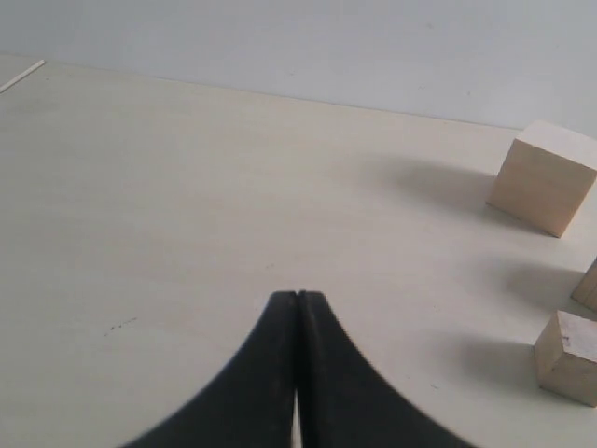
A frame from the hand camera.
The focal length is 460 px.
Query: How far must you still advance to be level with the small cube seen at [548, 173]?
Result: The small cube seen at [548, 173]: 324 mm.
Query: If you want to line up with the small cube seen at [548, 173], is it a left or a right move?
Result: I'd say right.
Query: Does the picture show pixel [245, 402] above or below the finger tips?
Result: Pixel [245, 402] appears below the finger tips in the picture.
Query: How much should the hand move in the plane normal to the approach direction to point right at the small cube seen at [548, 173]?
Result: Move the gripper 238 mm to the right and 56 mm down.
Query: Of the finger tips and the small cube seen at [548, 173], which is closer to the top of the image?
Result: The small cube seen at [548, 173] is closer to the top edge than the finger tips.
